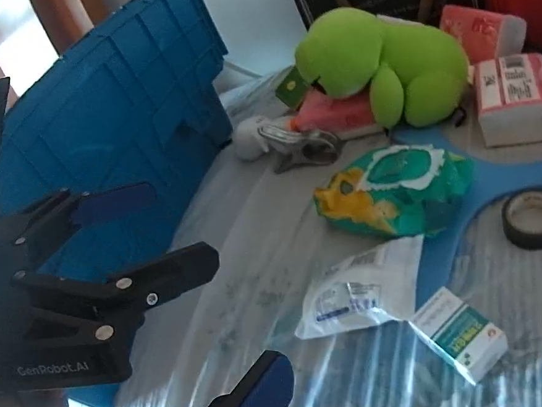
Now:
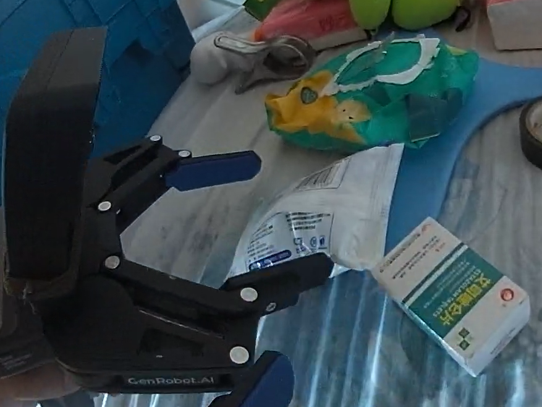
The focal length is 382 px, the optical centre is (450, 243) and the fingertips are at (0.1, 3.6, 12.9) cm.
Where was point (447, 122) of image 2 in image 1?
[452, 217]
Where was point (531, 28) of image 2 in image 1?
[512, 129]
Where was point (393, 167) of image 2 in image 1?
[418, 252]
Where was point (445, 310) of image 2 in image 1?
[455, 343]
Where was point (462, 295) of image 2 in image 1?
[465, 334]
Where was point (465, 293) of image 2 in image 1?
[467, 333]
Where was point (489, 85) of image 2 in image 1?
[480, 182]
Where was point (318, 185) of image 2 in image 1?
[368, 264]
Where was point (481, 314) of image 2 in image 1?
[477, 345]
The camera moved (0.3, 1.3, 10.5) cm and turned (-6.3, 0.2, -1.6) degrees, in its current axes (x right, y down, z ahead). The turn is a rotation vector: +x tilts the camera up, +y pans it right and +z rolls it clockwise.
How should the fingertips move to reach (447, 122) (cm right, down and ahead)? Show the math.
Same point in image 1: (452, 217)
Lens distortion: too large to triangulate
Depth ≈ 20.9 cm
Right of the camera ≈ -0.2 cm
Down from the camera ≈ -6.9 cm
From the fingertips = (right, down, depth) − fingertips = (-0.2, -6.9, 20.9) − (0.1, 3.6, 12.9) = (-0.3, -10.5, 8.0) cm
Would the fingertips close on that exact spot? no
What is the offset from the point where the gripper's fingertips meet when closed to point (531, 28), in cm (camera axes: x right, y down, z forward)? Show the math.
Same point in image 1: (512, 129)
Lens distortion: too large to triangulate
Depth ≈ 26.2 cm
Right of the camera ≈ 6.3 cm
Down from the camera ≈ -17.0 cm
From the fingertips = (right, down, depth) − fingertips = (6.3, -17.0, 26.2) − (0.1, 3.6, 12.9) = (6.2, -20.6, 13.3) cm
Would the fingertips close on that exact spot? no
